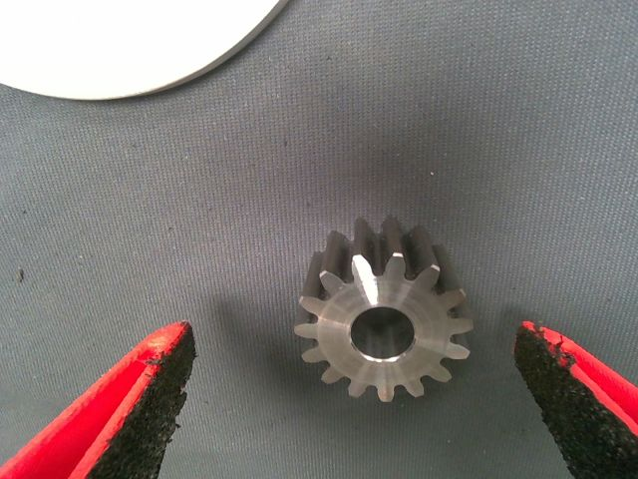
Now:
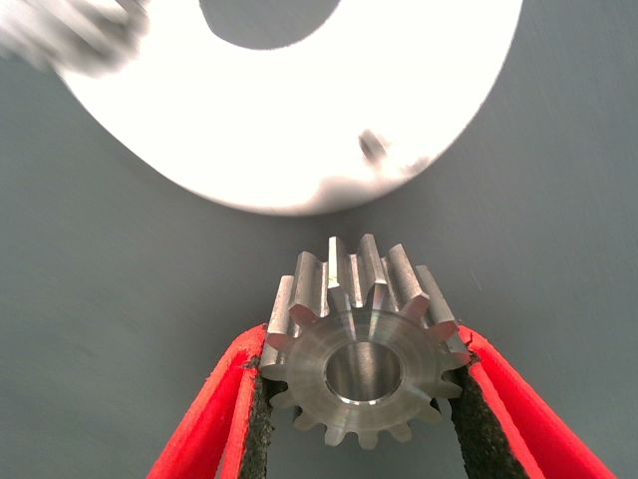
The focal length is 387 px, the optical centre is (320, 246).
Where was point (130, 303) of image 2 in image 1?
[16, 261]
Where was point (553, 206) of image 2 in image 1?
[553, 48]
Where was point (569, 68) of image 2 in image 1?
out of view
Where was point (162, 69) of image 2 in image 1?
out of view
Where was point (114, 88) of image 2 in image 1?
out of view
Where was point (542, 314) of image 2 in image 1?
[559, 230]
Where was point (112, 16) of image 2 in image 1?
out of view
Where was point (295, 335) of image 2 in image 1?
moved
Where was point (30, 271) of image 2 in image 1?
out of view
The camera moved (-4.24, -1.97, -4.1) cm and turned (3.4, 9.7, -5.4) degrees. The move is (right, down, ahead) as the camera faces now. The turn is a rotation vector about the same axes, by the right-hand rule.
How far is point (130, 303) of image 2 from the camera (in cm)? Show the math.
Match in image 1: (16, 261)
Lens distortion: small
Corrected for the turn = (16, 261) rotated by (-3.4, -9.7, 5.4) degrees = (-110, 251)
Parallax in x = -110 − 130 = -240 px
Pixels from centre = -110 − 320 = -430 px
Depth = (focal length × move right − pixels from centre × move ahead) / parallax = (387 × (-4.24) − (-430) × (-4.1)) / (-240) = (-1640.88 − 1763) / (-240) = -3403.88 / (-240) = 14.2 cm
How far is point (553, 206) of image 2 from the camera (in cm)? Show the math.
Match in image 1: (553, 48)
Lens distortion: small
Corrected for the turn = (553, 48) rotated by (-3.4, -9.7, 5.4) degrees = (481, 108)
Parallax in y = 108 − 206 = -98 px
Pixels from centre = 108 − 246 = -138 px
Depth = (focal length × move down − pixels from centre × move ahead) / parallax = (387 × (-1.97) − (-138) × (-4.1)) / (-98) = (-762.39 − 565.8) / (-98) = -1328.19 / (-98) = 13.6 cm
